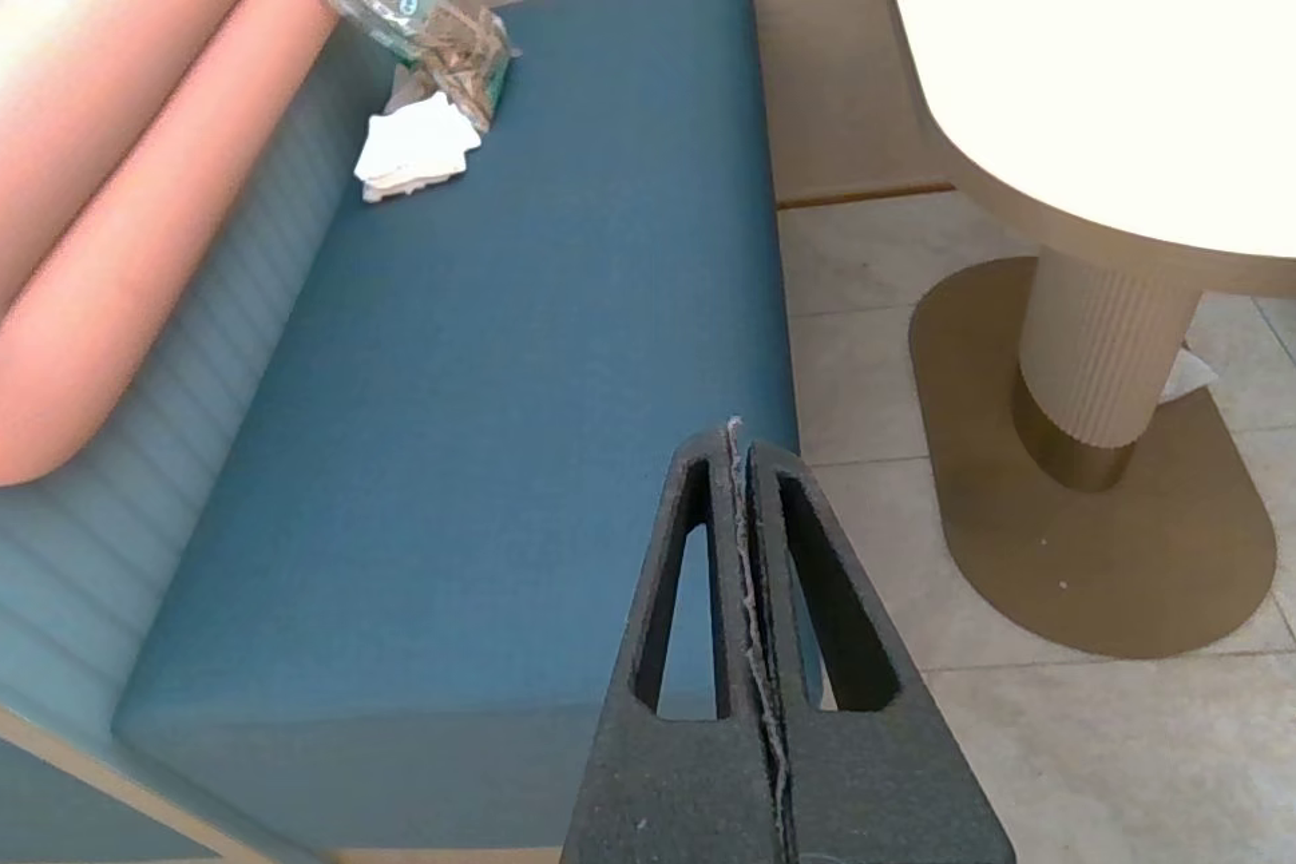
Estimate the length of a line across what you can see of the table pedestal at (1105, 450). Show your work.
Real size ≈ 44.6 cm
Edges: (939, 502), (1219, 416)
Size in pixels = sqrt((1219 - 939)^2 + (502 - 416)^2) = 293 px
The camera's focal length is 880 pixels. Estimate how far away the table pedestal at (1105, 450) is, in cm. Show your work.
Depth = focal length * real size / size in pixels = 880 * 44.6 / 293 = 134.0 cm
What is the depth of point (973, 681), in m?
1.14
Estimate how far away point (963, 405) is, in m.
1.41
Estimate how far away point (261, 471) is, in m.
0.79
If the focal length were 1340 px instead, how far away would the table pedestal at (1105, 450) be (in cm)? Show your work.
Depth = focal length * real size / size in pixels = 1340 * 44.6 / 293 = 204.0 cm
